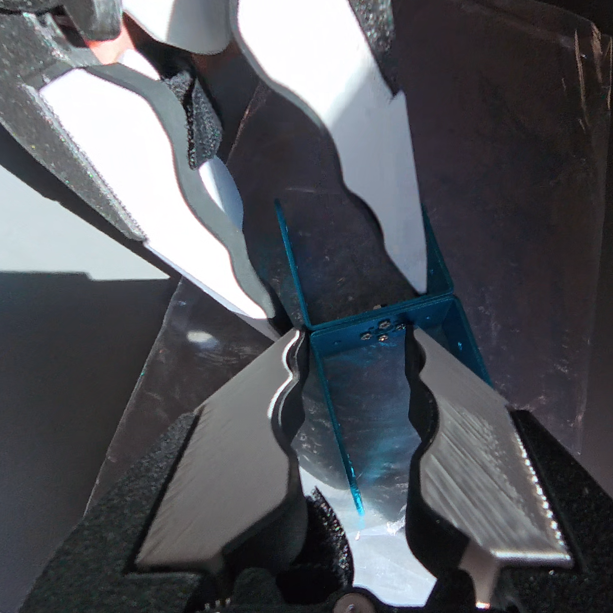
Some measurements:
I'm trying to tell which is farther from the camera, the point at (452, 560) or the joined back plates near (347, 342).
joined back plates near (347, 342)
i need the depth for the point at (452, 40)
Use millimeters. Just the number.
223
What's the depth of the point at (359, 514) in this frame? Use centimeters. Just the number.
13
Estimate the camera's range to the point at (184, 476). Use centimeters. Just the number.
8
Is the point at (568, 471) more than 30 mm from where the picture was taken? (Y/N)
Y
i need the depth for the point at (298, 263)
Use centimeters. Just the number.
18
